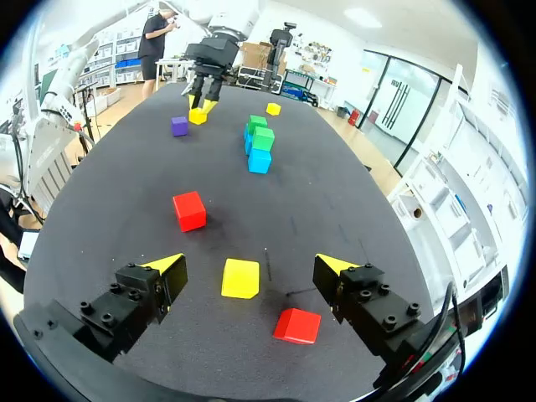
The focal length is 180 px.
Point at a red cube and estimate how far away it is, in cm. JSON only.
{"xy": [190, 211], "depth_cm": 17.5}
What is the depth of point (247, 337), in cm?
12.5
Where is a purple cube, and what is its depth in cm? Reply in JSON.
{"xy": [179, 123], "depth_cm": 30.0}
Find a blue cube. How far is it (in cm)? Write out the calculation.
Location: (260, 161)
Endpoints: (257, 172), (261, 150)
Size in pixels = √((261 − 257)² + (172 − 150)²) = 22 px
Real size ≈ 3.7 cm
Depth = focal length × real size ÷ size in pixels = 180 × 3.7 ÷ 22 = 30.3 cm
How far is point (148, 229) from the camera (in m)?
0.18
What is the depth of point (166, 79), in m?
3.05
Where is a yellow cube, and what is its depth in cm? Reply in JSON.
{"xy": [240, 274], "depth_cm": 14.2}
